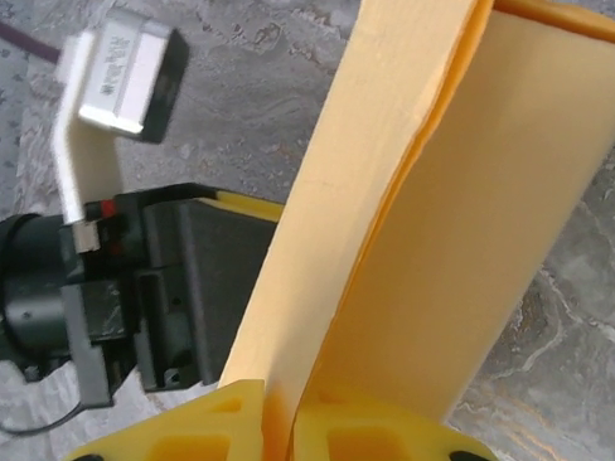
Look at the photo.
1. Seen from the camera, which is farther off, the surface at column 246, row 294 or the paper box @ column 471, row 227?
The surface at column 246, row 294
